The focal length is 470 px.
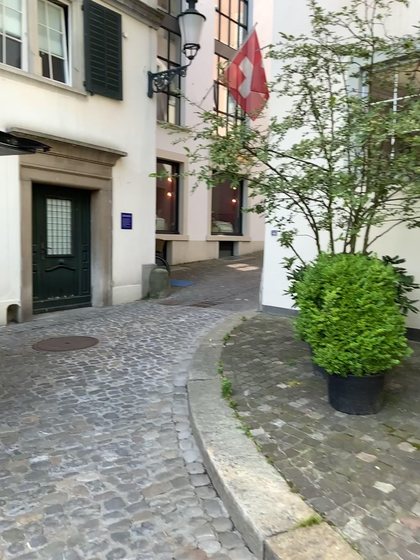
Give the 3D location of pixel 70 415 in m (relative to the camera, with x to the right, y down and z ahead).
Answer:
(-1.01, 0.98, 3.34)

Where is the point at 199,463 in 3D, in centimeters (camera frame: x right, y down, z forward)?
(-7, 108, 271)

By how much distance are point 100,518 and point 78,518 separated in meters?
0.10

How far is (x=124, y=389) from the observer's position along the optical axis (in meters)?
3.88

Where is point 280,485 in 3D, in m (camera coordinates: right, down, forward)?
(0.34, 1.03, 2.31)

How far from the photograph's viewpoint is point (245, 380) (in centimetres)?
383

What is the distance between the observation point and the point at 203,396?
3566mm

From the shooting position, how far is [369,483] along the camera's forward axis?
7.58ft

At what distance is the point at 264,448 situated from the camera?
270 centimetres

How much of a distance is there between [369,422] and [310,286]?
0.96 meters

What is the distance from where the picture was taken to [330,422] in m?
3.01

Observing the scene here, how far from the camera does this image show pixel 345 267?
313 cm

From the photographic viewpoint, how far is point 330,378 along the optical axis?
3344 millimetres

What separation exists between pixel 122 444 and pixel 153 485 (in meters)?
0.53

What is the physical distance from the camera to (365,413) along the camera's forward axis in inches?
122

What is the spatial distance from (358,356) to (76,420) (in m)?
1.98
